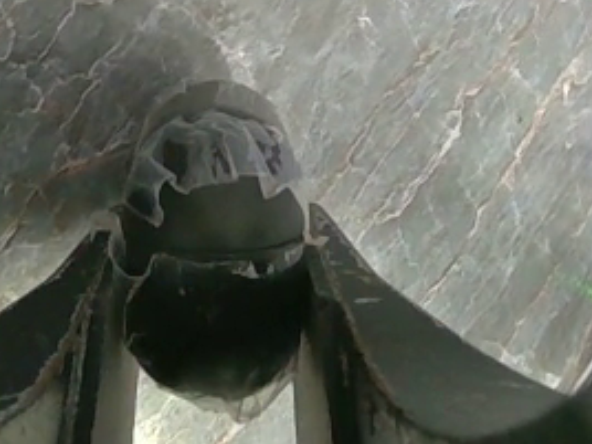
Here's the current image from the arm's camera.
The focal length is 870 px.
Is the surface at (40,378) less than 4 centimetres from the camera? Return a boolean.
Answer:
false
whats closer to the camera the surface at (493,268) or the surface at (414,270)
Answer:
the surface at (414,270)
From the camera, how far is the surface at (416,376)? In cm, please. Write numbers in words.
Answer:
eight centimetres
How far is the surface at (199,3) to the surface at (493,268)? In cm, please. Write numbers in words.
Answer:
sixteen centimetres
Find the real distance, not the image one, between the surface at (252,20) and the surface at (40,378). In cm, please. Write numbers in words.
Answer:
ten centimetres
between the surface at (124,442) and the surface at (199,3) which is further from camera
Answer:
the surface at (199,3)
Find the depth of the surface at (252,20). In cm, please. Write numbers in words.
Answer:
sixteen centimetres
